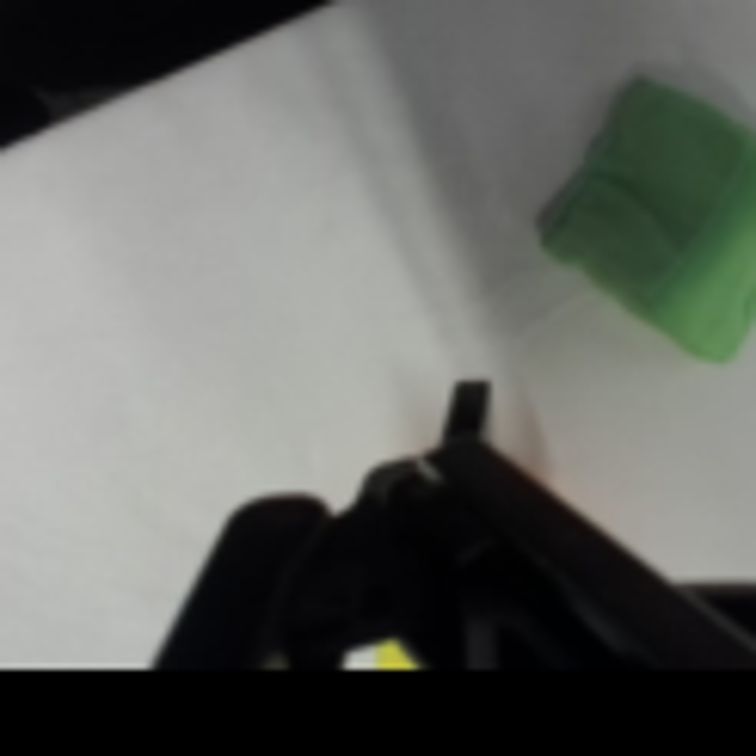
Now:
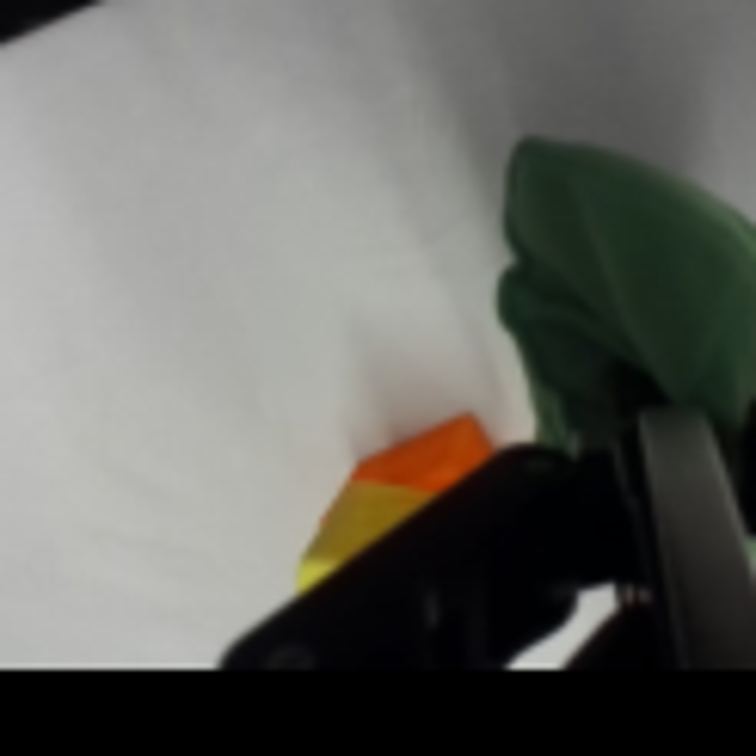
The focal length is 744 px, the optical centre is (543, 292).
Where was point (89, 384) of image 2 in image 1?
[137, 454]
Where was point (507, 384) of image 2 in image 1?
[550, 430]
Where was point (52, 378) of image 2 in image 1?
[100, 450]
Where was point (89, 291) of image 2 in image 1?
[135, 363]
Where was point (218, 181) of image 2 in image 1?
[262, 250]
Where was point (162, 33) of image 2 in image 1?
[203, 111]
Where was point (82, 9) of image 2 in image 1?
[124, 90]
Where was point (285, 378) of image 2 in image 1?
[333, 437]
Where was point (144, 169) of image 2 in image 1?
[188, 241]
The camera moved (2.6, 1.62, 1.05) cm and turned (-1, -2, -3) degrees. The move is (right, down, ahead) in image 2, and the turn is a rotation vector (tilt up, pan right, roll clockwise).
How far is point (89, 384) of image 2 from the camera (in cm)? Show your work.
In image 1: (137, 454)
Lens distortion: small
Without the rotation = (137, 454) rotated by (1, 2, 3) degrees = (164, 417)
Shift in x = 164 - 89 = 75 px
Pixels from centre = 164 - 543 = -379 px
Depth = (focal length * move right - pixels from centre * move ahead) / shift = (744 * 2.6 - (-379) * 1.05) / 75 = (1934.4 - (-397.95)) / 75 = 2332.35 / 75 = 31.1 cm
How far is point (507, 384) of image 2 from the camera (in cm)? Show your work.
In image 1: (550, 430)
Lens distortion: small
Without the rotation = (550, 430) rotated by (1, 2, 3) degrees = (569, 418)
Shift in x = 569 - 507 = 62 px
Pixels from centre = 569 - 543 = 26 px
Depth = (focal length * move right - pixels from centre * move ahead) / shift = (744 * 2.6 - 26 * 1.05) / 62 = (1934.4 - 27.3) / 62 = 1907.1 / 62 = 30.8 cm
